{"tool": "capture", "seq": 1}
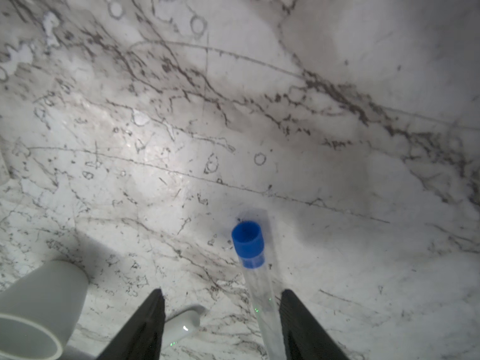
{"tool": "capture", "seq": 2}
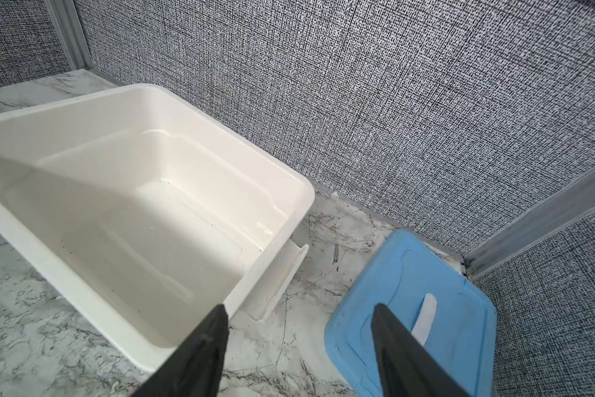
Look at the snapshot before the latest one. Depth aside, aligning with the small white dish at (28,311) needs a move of nine centimetres to the left and one centimetre down.
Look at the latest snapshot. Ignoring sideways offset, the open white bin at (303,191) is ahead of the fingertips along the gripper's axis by twenty-one centimetres.
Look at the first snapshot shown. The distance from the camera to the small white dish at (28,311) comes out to ten centimetres.
